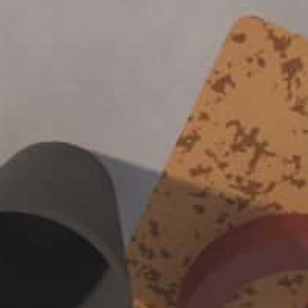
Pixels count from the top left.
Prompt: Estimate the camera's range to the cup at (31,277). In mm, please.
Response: About 272 millimetres.

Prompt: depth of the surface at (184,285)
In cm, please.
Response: The surface at (184,285) sits about 29.3 centimetres away.

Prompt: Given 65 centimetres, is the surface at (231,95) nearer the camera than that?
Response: Yes.

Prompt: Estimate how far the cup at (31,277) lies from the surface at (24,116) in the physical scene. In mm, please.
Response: About 69 millimetres, straight-line.

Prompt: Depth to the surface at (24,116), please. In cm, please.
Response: Close to 27.2 centimetres.

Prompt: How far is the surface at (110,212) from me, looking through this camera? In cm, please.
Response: Roughly 23.3 centimetres from the viewpoint.

